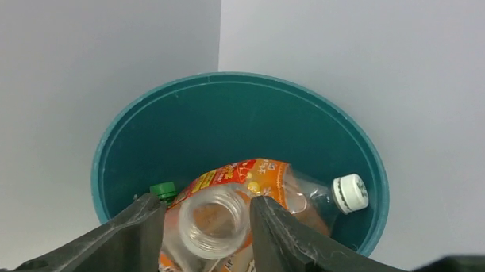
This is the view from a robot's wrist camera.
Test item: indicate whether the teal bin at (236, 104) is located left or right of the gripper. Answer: right
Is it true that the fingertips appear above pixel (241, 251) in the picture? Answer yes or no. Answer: Yes
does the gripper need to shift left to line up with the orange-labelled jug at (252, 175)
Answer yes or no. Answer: No
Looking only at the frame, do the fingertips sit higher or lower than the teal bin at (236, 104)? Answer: Lower
